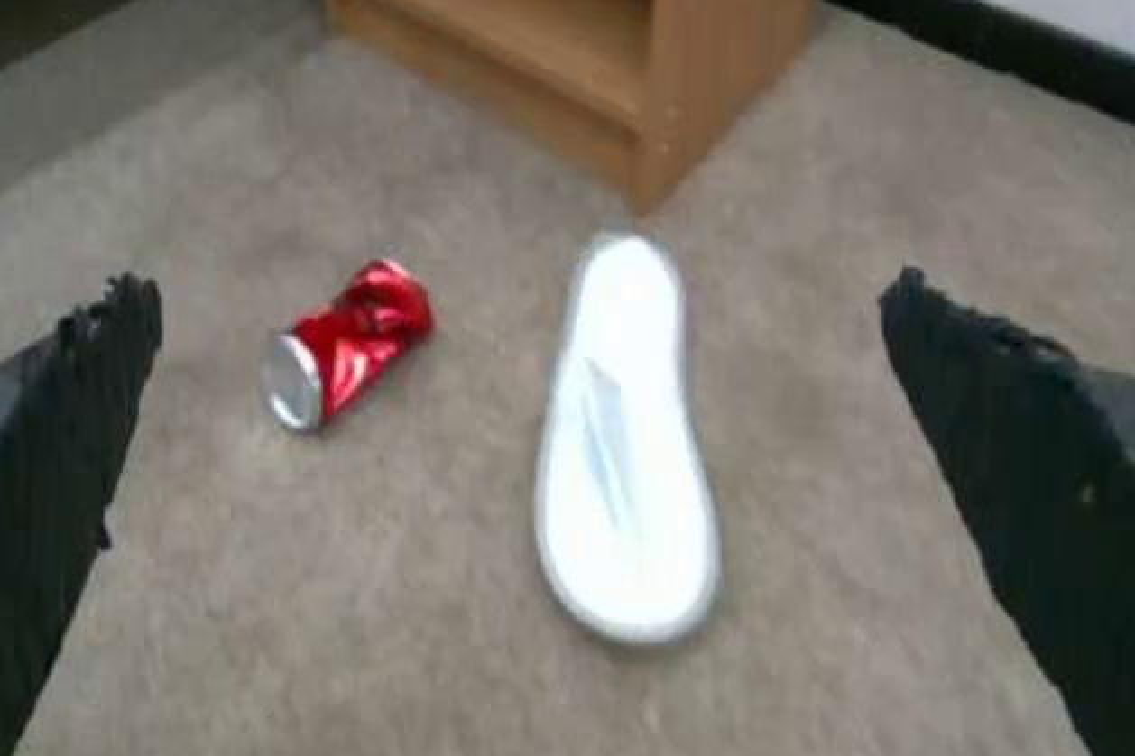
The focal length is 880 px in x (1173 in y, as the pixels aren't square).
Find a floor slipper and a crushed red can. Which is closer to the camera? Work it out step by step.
Floor slipper: at (625, 446), depth ≈ 54.0 cm
Crushed red can: at (350, 343), depth ≈ 60.0 cm
Depths: 54.0 < 60.0
Answer: floor slipper
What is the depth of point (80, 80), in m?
0.887
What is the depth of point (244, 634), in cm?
50.9
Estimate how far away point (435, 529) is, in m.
0.549
